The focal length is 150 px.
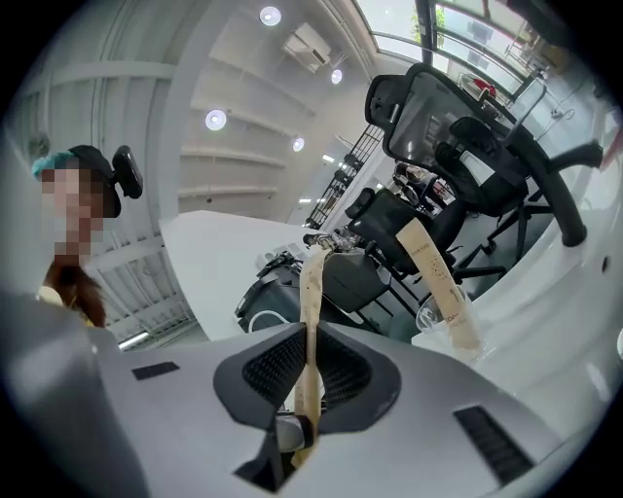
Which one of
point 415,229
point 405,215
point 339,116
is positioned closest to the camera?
point 415,229

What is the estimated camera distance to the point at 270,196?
6443 millimetres

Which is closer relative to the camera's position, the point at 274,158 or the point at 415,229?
the point at 415,229

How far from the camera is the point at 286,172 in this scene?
5702mm

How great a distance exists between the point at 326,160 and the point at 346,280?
5589 mm

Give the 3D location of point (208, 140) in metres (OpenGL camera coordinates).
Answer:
(-3.199, 3.362, -3.317)

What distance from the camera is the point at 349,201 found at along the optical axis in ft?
16.044

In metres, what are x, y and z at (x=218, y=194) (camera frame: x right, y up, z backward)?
(-3.478, 2.059, -4.673)

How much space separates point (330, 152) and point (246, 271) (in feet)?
17.216

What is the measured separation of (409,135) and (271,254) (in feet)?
8.227

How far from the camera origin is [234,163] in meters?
4.388

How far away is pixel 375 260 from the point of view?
891mm

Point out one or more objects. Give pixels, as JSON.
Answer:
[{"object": "packet", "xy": [312, 320]}]

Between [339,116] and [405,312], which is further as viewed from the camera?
[339,116]

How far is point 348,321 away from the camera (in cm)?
100.3

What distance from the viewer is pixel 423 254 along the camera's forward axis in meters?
0.179

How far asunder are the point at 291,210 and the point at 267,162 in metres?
2.240

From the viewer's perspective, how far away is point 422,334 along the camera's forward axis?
0.767 ft
